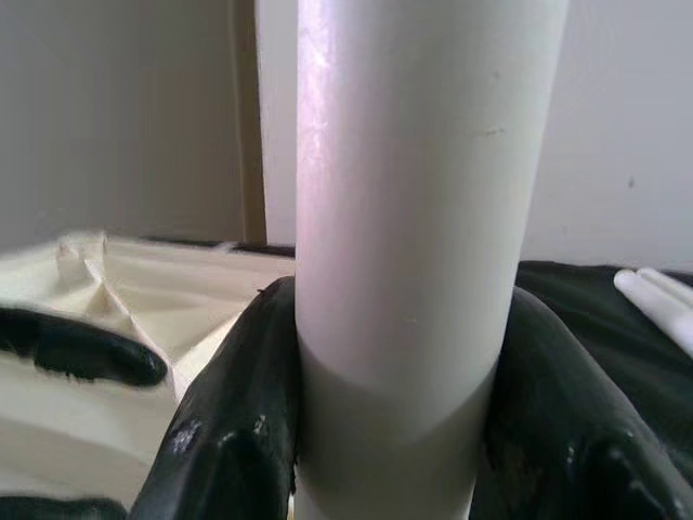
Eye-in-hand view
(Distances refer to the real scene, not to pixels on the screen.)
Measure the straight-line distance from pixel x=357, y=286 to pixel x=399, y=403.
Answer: 0.019 metres.
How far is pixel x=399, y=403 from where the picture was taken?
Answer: 0.063 metres.
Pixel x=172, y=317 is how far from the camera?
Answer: 0.359 metres.
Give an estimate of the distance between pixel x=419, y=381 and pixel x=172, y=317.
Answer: 0.336 metres.
